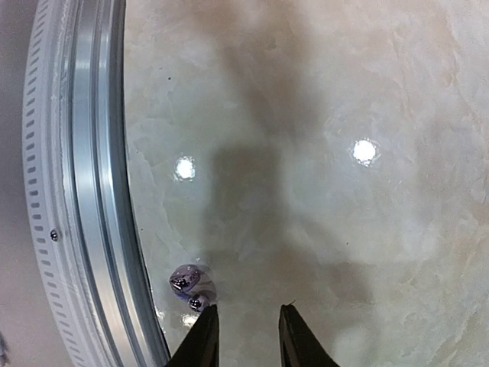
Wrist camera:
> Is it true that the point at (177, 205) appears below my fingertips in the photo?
No.
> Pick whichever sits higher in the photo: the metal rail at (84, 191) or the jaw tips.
The metal rail at (84, 191).
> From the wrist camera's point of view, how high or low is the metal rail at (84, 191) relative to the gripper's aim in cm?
Up by 1.0 cm.
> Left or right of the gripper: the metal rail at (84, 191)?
Left.
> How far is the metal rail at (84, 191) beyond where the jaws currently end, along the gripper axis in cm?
8.9 cm.
